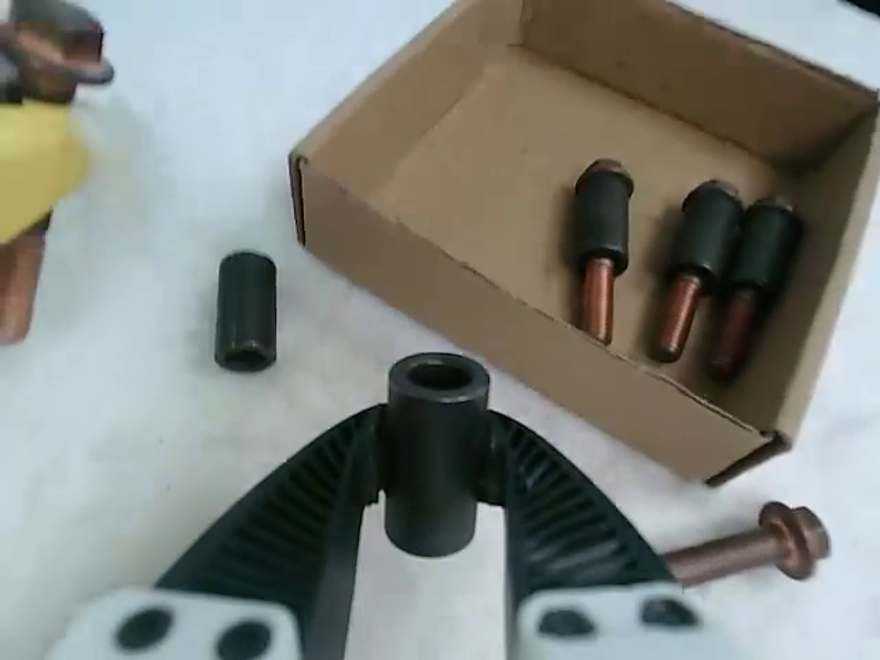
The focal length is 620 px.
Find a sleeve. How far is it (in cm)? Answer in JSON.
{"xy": [437, 475], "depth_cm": 11.7}
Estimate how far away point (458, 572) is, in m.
0.17
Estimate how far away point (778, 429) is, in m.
0.15
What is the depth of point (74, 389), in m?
0.18
